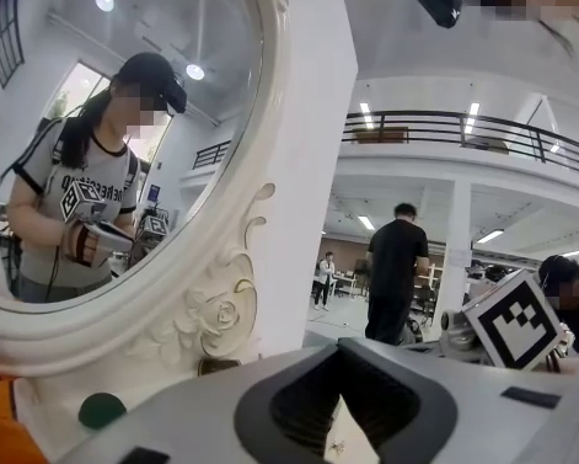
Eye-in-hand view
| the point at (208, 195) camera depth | 270 mm. |
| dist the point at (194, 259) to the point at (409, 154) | 2712 mm. |
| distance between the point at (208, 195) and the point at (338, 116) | 600 mm. |
